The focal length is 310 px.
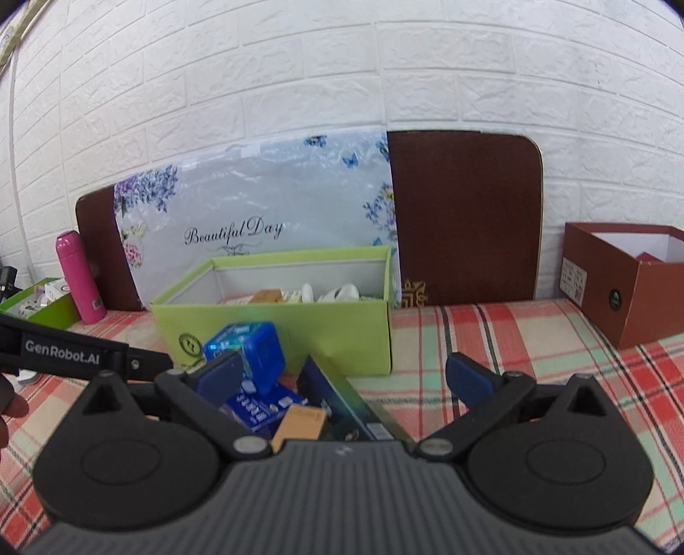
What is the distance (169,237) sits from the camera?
0.47 m

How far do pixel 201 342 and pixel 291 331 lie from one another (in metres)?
0.12

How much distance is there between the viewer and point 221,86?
1.280 ft

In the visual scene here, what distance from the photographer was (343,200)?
40.9 cm

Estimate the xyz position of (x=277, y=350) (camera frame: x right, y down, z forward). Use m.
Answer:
(-0.062, 0.071, 0.296)

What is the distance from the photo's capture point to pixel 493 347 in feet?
1.06

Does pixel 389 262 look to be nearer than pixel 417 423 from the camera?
No

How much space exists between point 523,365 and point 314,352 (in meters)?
0.22

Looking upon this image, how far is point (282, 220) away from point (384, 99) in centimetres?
21.8

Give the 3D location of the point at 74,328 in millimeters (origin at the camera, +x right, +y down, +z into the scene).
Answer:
(-555, 109, 475)

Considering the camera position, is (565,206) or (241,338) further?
(565,206)

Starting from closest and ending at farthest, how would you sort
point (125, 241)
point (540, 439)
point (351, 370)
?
point (540, 439) → point (351, 370) → point (125, 241)

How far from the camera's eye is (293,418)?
218mm

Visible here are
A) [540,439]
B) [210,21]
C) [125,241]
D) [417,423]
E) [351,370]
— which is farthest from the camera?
[125,241]

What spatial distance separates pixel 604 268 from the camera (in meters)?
0.29

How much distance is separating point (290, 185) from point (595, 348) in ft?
1.44

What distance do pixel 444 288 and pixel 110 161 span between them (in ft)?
2.08

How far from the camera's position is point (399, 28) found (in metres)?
0.33

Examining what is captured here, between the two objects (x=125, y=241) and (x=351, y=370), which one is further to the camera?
(x=125, y=241)

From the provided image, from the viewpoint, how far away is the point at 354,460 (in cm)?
5.3

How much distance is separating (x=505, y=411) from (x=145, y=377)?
6.60 inches

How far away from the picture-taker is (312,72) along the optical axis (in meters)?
0.37

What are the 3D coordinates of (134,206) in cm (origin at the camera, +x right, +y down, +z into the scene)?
(-36.0, -12.0, 45.4)
